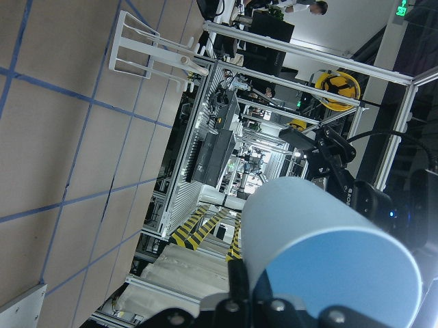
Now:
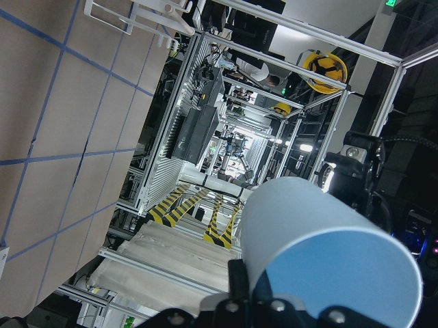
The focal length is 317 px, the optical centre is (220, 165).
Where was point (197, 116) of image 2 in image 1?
[214, 140]
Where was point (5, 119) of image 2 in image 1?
[43, 171]
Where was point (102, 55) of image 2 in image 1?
[125, 101]
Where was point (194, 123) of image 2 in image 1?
[212, 147]
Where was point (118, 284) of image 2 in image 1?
[144, 308]
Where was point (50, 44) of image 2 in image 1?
[80, 100]
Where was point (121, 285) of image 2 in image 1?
[147, 309]
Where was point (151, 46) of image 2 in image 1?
[168, 83]
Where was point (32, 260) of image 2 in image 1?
[66, 294]
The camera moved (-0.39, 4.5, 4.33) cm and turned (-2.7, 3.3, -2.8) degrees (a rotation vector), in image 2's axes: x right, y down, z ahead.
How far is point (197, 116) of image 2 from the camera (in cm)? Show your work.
Same point in image 1: (214, 140)
Lens distortion: small
With the camera's turn undone = (214, 140) rotated by (2.7, -3.3, 2.8) degrees = (197, 124)
Parallax in y = 124 − 116 = 8 px, too small to triangulate
Depth by eye ≈ 213.7 cm
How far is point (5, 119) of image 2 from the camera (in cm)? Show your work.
Same point in image 1: (43, 171)
Lens distortion: small
With the camera's turn undone = (43, 171) rotated by (2.7, -3.3, 2.8) degrees = (18, 147)
Parallax in y = 147 − 119 = 28 px
Pixels from centre = 147 − 165 = -18 px
Depth = (focal length × move down − pixels from centre × move ahead) ÷ parallax = (317 × 4.5 − (-18) × 4.33) ÷ 28 = (1426.5 − (-77.94)) ÷ 28 = 1504.44 ÷ 28 = 53.7 cm
